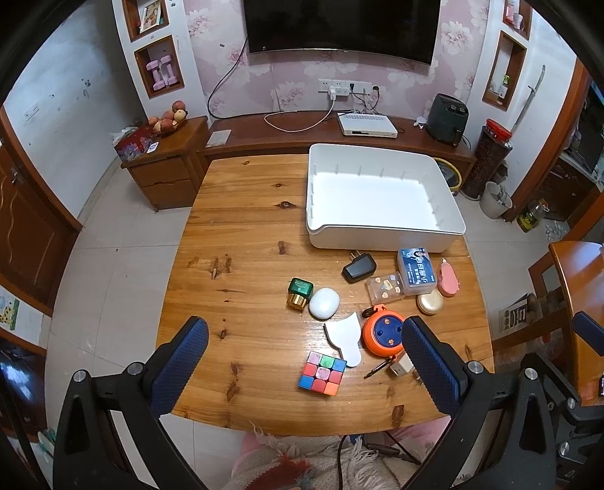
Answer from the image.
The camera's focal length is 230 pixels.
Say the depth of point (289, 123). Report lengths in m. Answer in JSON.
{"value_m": 1.222}
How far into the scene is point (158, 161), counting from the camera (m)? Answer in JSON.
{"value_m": 1.030}
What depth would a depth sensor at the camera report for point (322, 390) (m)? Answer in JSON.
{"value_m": 0.269}
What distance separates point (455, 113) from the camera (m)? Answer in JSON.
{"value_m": 0.952}
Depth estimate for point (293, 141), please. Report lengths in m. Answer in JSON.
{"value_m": 1.118}
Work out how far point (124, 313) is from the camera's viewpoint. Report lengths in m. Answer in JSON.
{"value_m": 1.014}
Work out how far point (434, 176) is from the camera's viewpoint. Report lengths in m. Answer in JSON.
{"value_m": 0.472}
